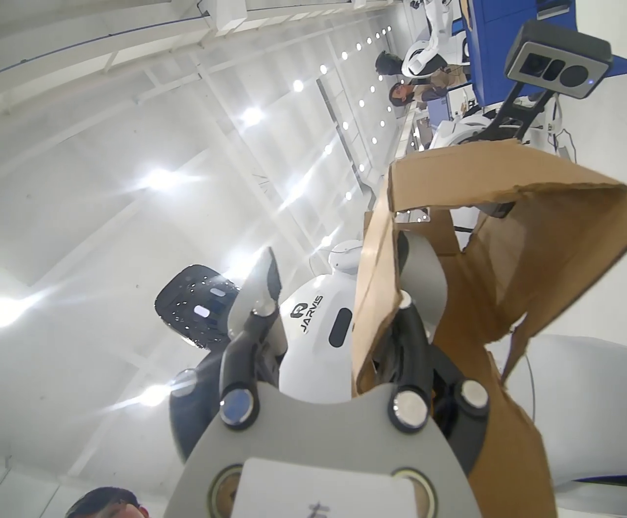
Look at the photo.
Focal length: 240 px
<question>What's the camera depth reading for point (129, 370)?</question>
<answer>2.83 meters</answer>
<question>Distance of point (319, 343) from camera < 0.2 meters? (Y/N)</question>
<answer>N</answer>
<question>What distance separates point (260, 126) from the camera?</question>
<answer>3.99 meters</answer>
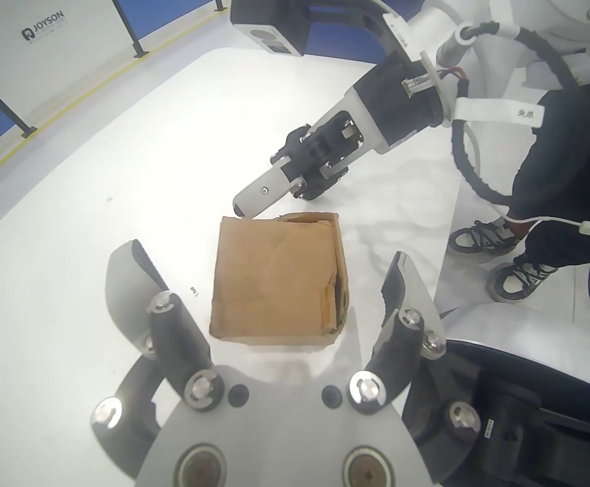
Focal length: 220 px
<question>What's the camera depth reading for point (102, 214)?</question>
<answer>0.30 meters</answer>
<question>Distance of point (293, 7) from camera < 0.081 meters? (Y/N)</question>
<answer>N</answer>
<question>What distance separates point (405, 310) from the camera?</question>
<answer>0.09 meters</answer>
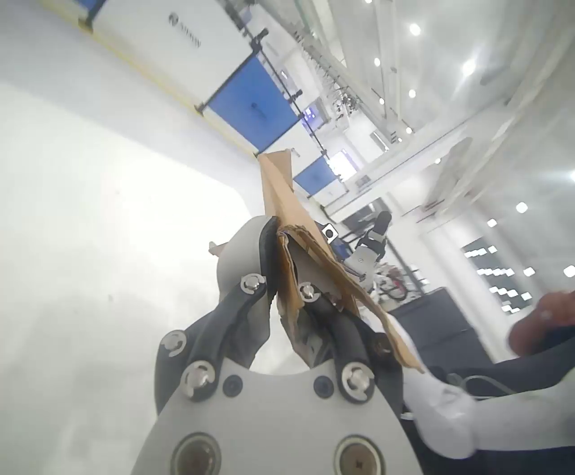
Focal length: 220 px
<question>What's the camera depth reading for point (198, 265)?</question>
<answer>0.46 meters</answer>
<question>Distance of the cardboard at pixel (287, 275) from camera < 0.2 meters? (Y/N)</question>
<answer>Y</answer>
<question>What distance separates point (351, 89) from the camera?</question>
<answer>5.89 meters</answer>
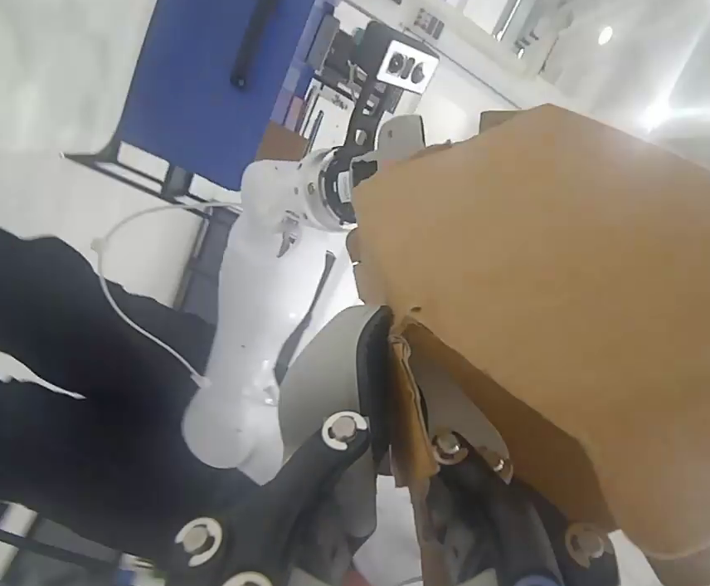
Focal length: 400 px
<question>What's the camera depth reading for point (564, 43)?</question>
<answer>5.61 meters</answer>
<question>Distance of point (414, 2) from camera < 4 meters? (Y/N)</question>
<answer>N</answer>
<question>What distance separates point (107, 351) from the camera?</question>
<answer>0.65 meters</answer>
